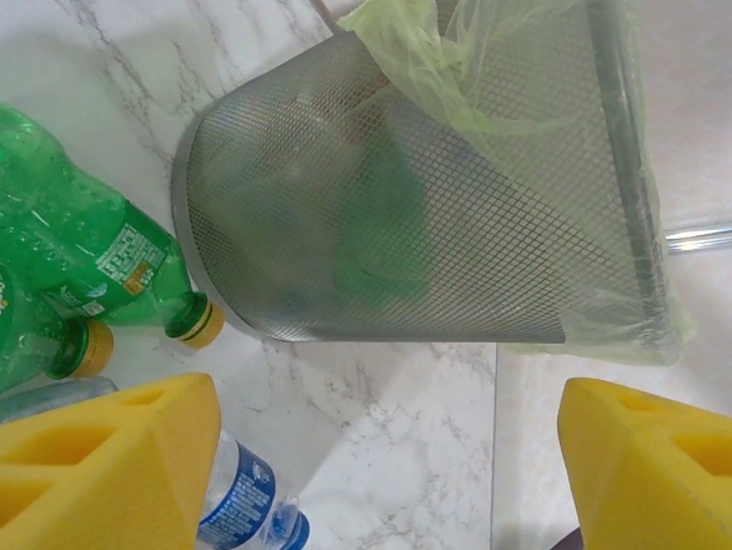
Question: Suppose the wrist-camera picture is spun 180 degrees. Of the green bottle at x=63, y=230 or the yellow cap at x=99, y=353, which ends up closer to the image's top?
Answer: the yellow cap

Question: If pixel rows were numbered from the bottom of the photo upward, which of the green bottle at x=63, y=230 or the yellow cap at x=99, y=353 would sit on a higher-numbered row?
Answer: the green bottle

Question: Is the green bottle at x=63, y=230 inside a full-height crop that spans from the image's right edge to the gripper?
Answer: no

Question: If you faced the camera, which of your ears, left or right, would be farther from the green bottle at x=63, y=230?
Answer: left

